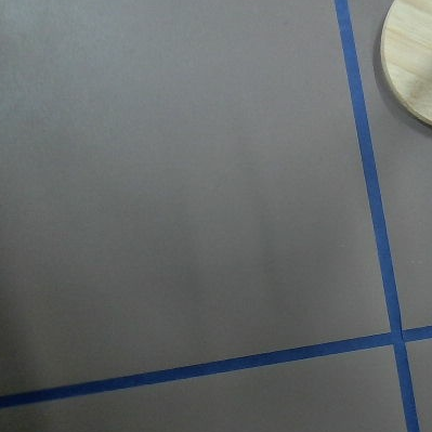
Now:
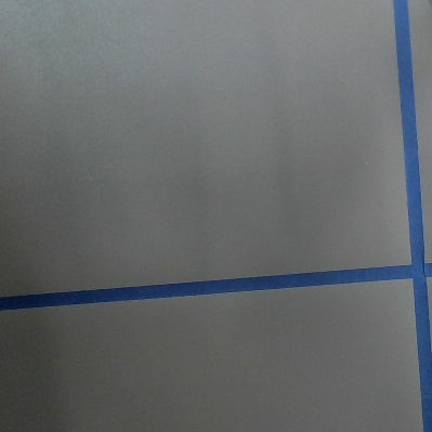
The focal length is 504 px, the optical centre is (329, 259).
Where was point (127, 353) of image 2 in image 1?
out of view
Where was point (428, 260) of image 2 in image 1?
[405, 327]
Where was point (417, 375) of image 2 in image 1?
[405, 431]
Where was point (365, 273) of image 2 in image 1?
[350, 343]
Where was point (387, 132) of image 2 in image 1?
[357, 217]
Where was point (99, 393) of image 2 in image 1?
out of view
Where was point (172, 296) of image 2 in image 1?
[176, 379]
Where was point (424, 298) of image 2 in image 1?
[405, 361]
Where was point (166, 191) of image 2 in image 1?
[163, 285]
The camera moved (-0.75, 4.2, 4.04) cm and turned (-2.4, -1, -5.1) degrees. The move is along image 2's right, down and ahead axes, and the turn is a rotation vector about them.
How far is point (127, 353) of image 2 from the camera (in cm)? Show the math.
In image 1: out of view, so can't triangulate
Depth by eye ≈ 37.6 cm
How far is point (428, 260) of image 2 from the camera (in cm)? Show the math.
In image 1: (405, 327)
Lens distortion: small
Corrected for the turn = (405, 327) rotated by (2.4, 1, 5.1) degrees = (408, 313)
Shift in y = 313 - 260 = 53 px
Pixels from centre = 313 - 259 = 54 px
Depth = (focal length · move down - pixels from centre · move ahead) / shift = (504 · 4.2 - 54 · 4.04) / 53 = (2116.8 - 218.16) / 53 = 1898.64 / 53 = 35.8 cm
